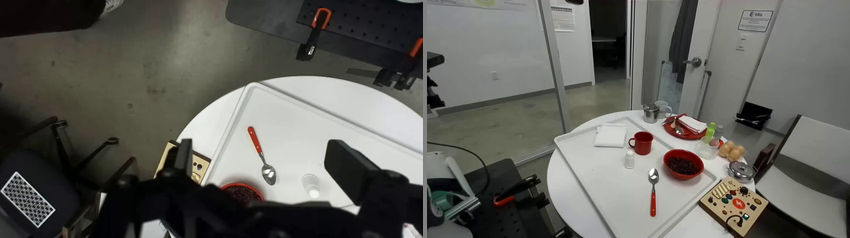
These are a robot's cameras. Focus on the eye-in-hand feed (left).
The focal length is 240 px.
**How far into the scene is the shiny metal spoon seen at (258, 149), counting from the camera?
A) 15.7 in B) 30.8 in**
B) 30.8 in

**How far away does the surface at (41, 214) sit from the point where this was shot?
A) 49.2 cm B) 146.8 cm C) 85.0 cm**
B) 146.8 cm

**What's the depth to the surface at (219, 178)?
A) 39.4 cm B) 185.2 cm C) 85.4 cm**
C) 85.4 cm

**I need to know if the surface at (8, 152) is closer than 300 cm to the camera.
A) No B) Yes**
B) Yes

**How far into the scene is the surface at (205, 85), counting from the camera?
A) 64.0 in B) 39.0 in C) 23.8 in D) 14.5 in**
A) 64.0 in

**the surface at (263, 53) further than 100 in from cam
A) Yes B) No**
B) No

